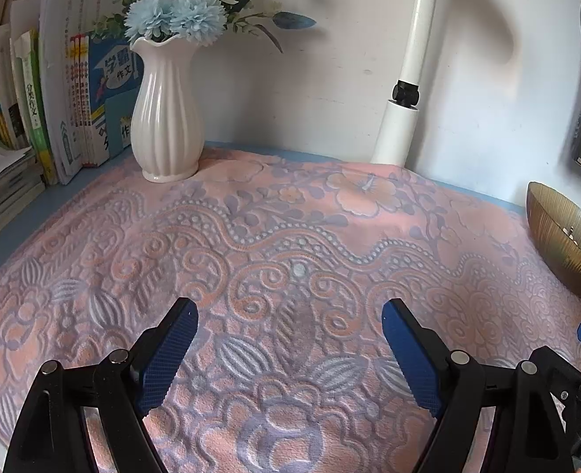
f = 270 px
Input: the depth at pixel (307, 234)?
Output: 0.245 metres
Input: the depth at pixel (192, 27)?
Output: 0.183 metres
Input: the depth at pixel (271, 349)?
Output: 0.153 metres
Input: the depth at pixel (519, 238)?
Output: 0.287 metres
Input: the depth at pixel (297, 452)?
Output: 0.105 metres
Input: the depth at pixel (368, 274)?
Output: 0.214 metres
